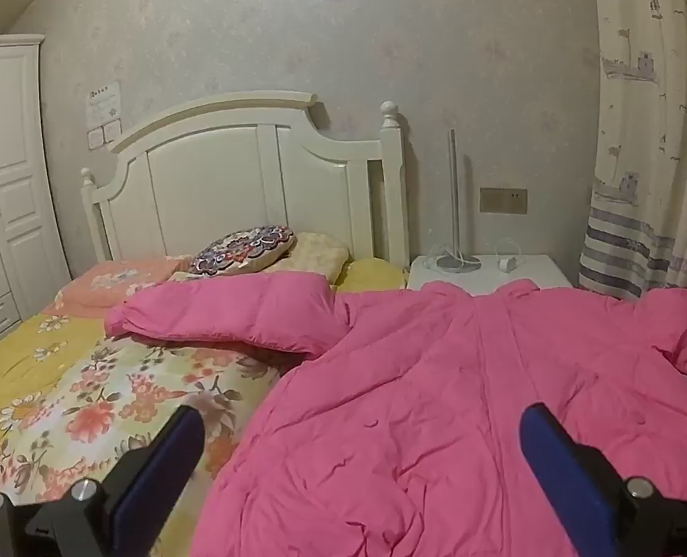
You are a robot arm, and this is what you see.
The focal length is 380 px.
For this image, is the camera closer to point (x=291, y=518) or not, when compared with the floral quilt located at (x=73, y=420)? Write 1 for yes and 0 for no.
1
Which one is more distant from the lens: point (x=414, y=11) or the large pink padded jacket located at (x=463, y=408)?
point (x=414, y=11)
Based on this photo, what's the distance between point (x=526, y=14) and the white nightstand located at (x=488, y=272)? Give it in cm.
About 94.3 centimetres apart.
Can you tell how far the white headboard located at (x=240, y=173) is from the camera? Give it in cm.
I'd estimate 139.8 centimetres.
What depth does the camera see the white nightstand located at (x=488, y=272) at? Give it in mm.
That's 1171 millimetres.
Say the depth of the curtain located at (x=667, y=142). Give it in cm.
It's 64.7 centimetres away.
